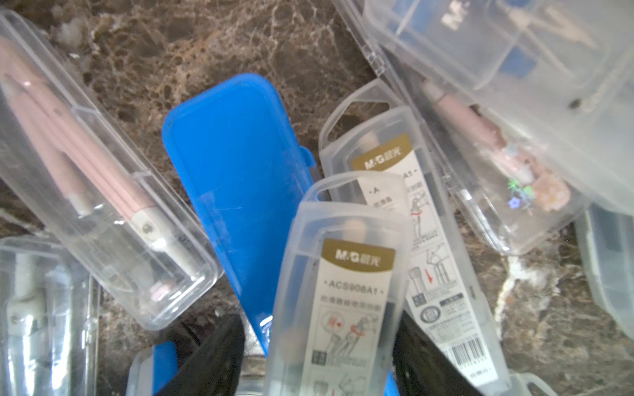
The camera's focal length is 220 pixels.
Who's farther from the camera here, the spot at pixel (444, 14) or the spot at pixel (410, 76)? the spot at pixel (410, 76)
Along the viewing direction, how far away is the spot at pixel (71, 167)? 9.6 cm
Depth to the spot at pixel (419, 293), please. 9.4 cm
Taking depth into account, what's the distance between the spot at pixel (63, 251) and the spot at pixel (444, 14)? 17.6 cm
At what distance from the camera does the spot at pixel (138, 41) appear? 9.9 cm
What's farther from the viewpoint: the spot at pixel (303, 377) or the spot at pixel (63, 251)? the spot at pixel (63, 251)
